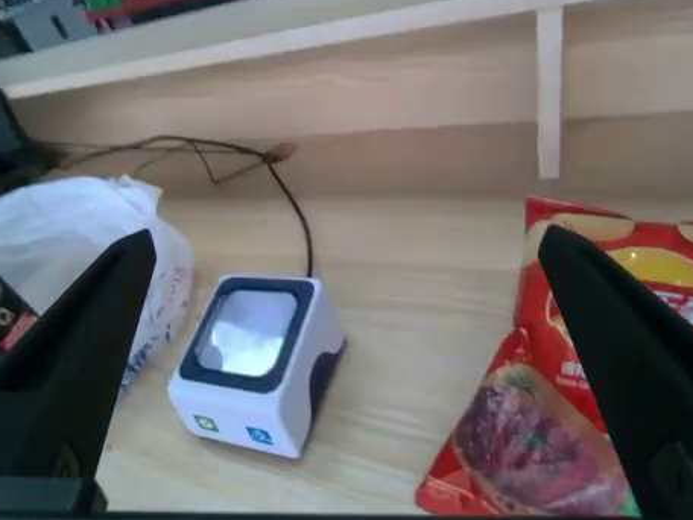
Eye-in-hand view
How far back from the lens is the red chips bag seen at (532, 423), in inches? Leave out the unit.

10.6

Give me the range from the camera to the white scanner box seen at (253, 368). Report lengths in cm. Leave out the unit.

33.1

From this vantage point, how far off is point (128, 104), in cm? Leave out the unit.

73.9

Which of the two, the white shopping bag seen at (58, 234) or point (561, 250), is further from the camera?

white shopping bag seen at (58, 234)

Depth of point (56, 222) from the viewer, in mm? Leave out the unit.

520

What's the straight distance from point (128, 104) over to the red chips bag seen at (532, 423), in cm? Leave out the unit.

71.6

